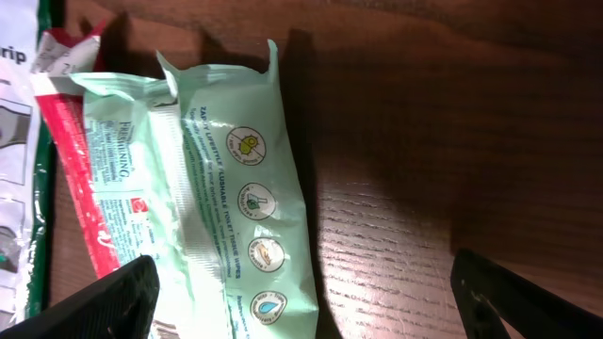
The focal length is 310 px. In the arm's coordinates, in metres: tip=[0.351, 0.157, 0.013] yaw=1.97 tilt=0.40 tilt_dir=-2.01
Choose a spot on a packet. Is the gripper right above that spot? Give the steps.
Packet: pixel (68, 53)
Where the gripper would land: (306, 266)
Error right in the image: about -0.089 m
Error up in the image: about 0.073 m
Image right, in the arm's axes = (cos(yaw), sin(yaw)) = (cos(1.97), sin(1.97)) = (-0.389, 0.921)
Image up, in the arm's axes = (-sin(yaw), cos(yaw)) = (-0.921, -0.389)
Move = error right * image right + error up * image up = -0.089 * (-0.389, 0.921) + 0.073 * (-0.921, -0.389) = (-0.033, -0.110) m
Goal = tip + move = (0.351, 0.157) + (-0.033, -0.110) = (0.318, 0.047) m
Distance to move = sqrt((-0.033)^2 + (-0.110)^2) = 0.115 m
Lined up (within 0.02 m)? 0.115 >= 0.02, so no
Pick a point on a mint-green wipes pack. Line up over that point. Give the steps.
Mint-green wipes pack: pixel (198, 192)
Where the gripper would land: (306, 266)
Error right in the image: about -0.033 m
Error up in the image: about 0.026 m
Image right, in the arm's axes = (cos(yaw), sin(yaw)) = (cos(1.97), sin(1.97)) = (-0.389, 0.921)
Image up, in the arm's axes = (-sin(yaw), cos(yaw)) = (-0.921, -0.389)
Move = error right * image right + error up * image up = -0.033 * (-0.389, 0.921) + 0.026 * (-0.921, -0.389) = (-0.011, -0.041) m
Goal = tip + move = (0.351, 0.157) + (-0.011, -0.041) = (0.340, 0.116) m
Distance to move = sqrt((-0.011)^2 + (-0.041)^2) = 0.042 m
Lined up before moving (within 0.02 m)? 0.042 >= 0.02, so no
